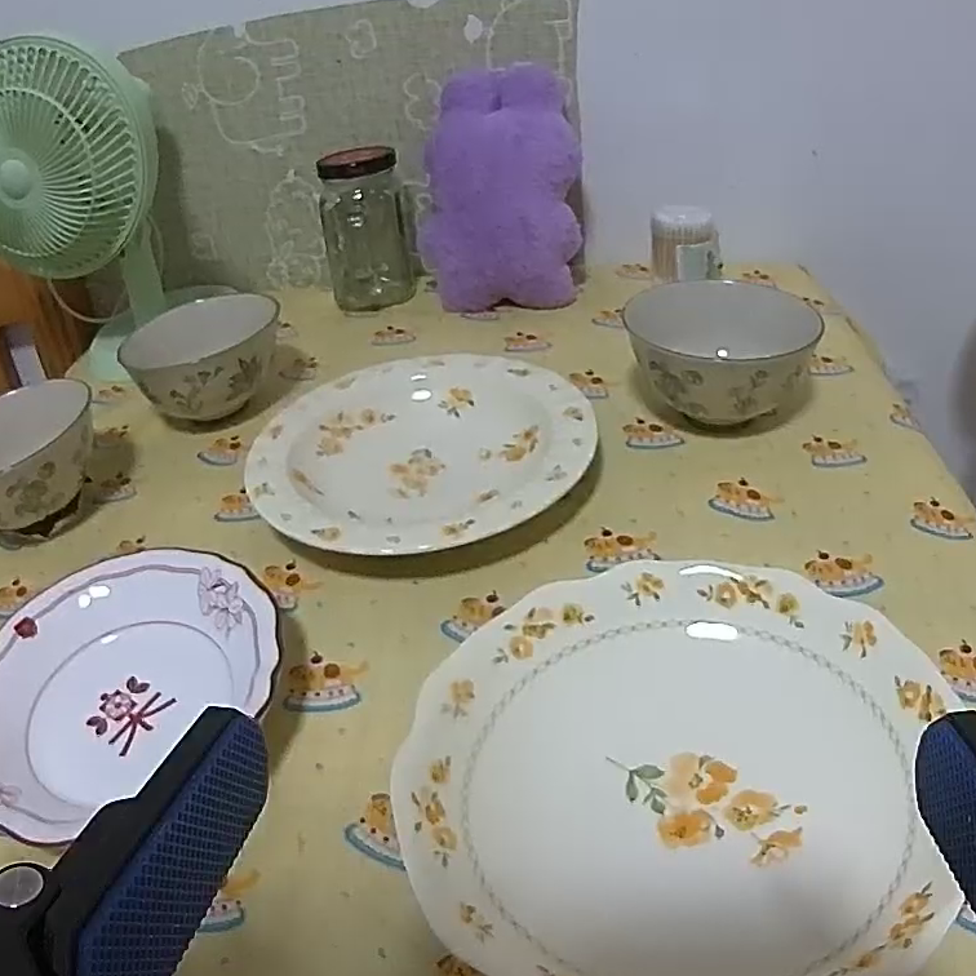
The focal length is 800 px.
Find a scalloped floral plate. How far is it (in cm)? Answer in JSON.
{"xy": [412, 453], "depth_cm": 48.4}
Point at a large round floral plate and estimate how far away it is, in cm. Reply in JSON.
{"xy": [96, 675], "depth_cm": 33.0}
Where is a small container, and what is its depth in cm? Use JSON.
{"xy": [369, 238], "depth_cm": 64.4}
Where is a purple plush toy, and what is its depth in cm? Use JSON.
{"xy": [505, 151], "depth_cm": 61.5}
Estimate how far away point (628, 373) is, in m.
0.566
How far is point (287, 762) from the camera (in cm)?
30.2
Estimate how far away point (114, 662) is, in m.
0.337
